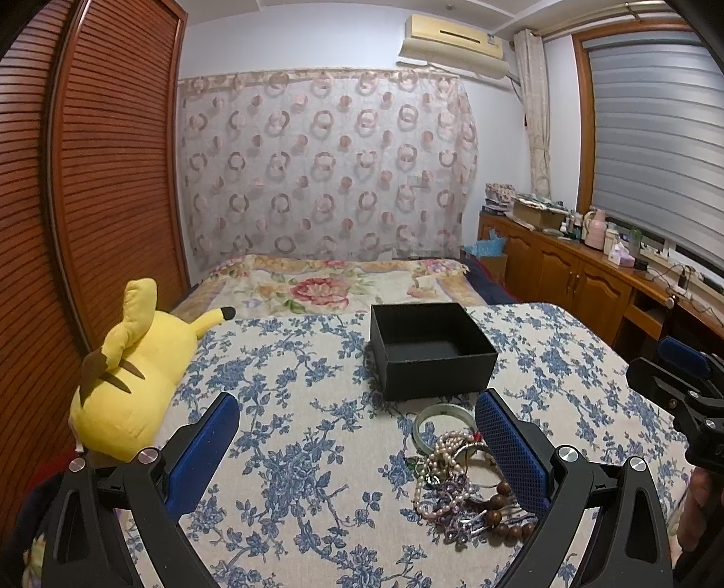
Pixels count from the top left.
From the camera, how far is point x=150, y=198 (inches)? Its depth is about 34.6 in.
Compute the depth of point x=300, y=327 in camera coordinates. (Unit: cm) Approximately 44.4 cm.
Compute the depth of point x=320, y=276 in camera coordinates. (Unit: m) It's 1.396 m away.
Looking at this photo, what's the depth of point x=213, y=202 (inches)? Estimated at 76.4 in.
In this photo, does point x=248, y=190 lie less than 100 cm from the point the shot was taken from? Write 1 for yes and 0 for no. 0
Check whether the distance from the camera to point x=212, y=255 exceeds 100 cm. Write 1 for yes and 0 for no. 1
